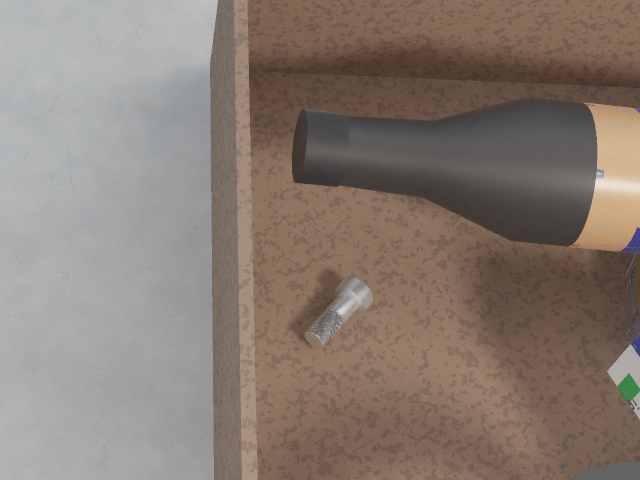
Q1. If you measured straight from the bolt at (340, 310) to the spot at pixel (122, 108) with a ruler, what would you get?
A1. 14.5 centimetres

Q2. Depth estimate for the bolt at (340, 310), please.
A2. 91.8 centimetres

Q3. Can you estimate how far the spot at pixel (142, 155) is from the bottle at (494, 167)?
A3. 17.6 centimetres

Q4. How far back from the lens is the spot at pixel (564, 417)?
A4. 91.7 centimetres

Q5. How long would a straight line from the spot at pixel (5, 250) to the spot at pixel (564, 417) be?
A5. 24.8 centimetres

